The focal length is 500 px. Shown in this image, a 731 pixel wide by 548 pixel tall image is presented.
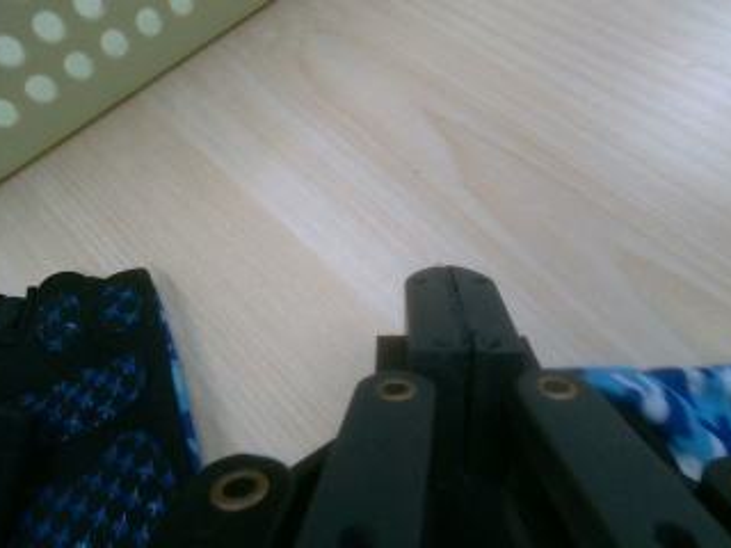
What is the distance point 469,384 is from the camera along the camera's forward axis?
0.078m

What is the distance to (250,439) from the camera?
140 mm

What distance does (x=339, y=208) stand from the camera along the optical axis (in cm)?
17.2

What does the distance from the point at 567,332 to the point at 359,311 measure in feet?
0.205

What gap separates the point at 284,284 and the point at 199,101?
0.092 meters

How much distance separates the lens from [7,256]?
0.178 meters

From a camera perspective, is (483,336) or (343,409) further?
(343,409)

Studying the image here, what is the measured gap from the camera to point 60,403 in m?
0.140

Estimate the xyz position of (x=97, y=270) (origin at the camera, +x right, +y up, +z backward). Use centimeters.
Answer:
(-8.9, 0.1, -17.1)

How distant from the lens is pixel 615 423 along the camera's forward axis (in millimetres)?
61

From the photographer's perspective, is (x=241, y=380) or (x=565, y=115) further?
(x=565, y=115)

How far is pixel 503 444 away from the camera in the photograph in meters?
0.077

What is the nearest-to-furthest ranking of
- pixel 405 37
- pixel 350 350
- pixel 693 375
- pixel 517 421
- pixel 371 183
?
pixel 517 421, pixel 693 375, pixel 350 350, pixel 371 183, pixel 405 37

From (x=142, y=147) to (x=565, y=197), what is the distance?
0.157m

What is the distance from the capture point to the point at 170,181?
0.608 ft

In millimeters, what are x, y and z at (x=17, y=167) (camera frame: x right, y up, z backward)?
(-128, 39, -191)

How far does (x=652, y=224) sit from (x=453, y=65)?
98 mm

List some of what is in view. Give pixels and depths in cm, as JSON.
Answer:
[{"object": "blue camouflage glove", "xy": [691, 400], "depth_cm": 11.7}]
